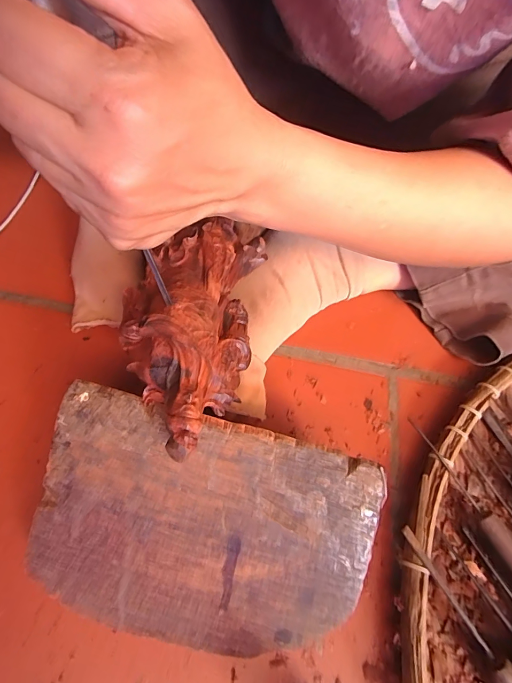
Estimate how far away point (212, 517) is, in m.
0.176
